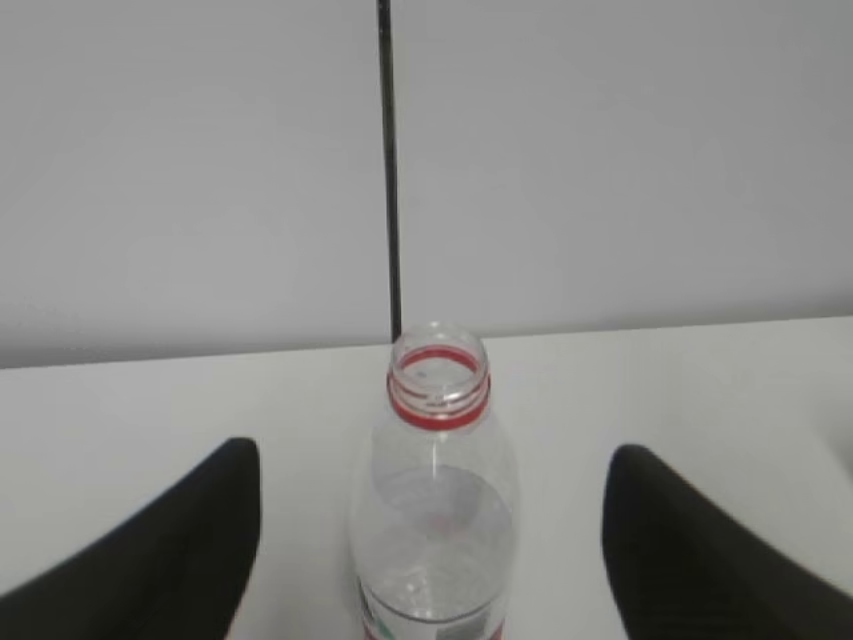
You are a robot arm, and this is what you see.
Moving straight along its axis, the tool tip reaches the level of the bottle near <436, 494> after 71 mm.
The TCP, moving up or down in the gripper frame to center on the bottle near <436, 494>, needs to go 55 mm down.
